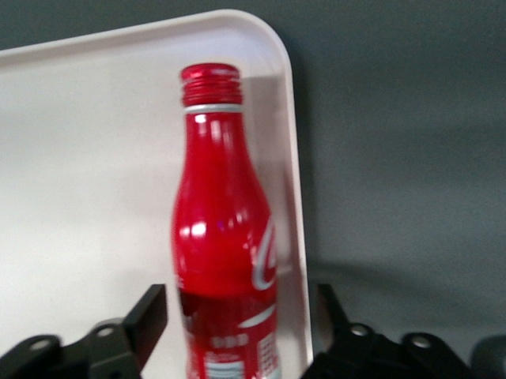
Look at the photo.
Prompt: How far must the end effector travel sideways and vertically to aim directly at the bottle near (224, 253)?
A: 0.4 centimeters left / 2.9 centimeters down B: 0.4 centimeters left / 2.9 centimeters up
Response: B: 0.4 centimeters left / 2.9 centimeters up

